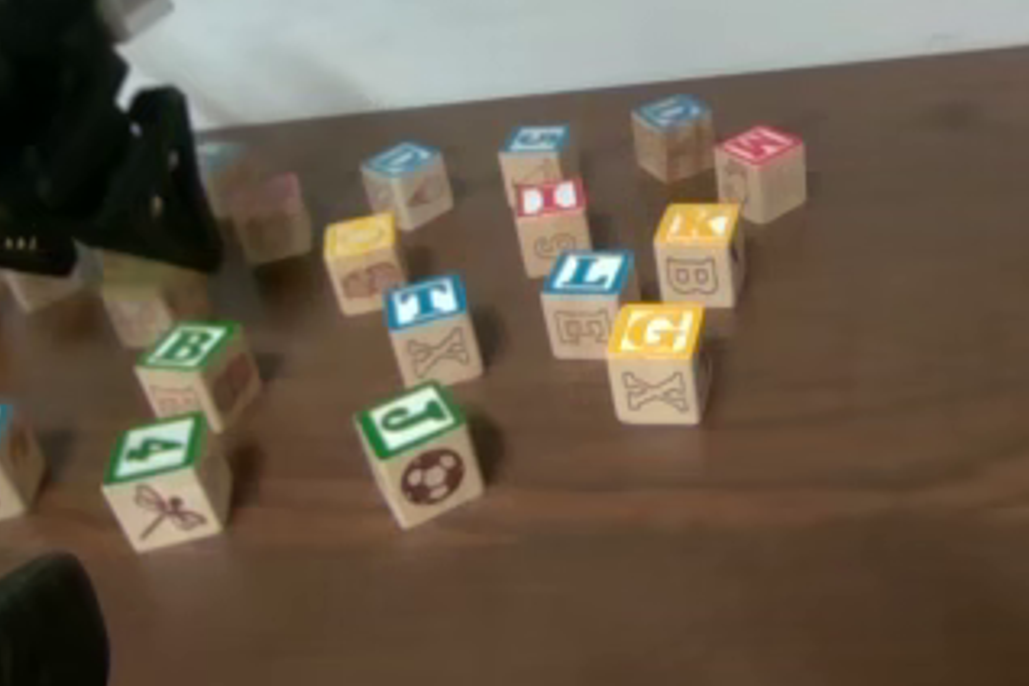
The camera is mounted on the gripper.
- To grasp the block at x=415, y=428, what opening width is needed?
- 3.2cm
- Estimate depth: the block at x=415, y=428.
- 33.1cm
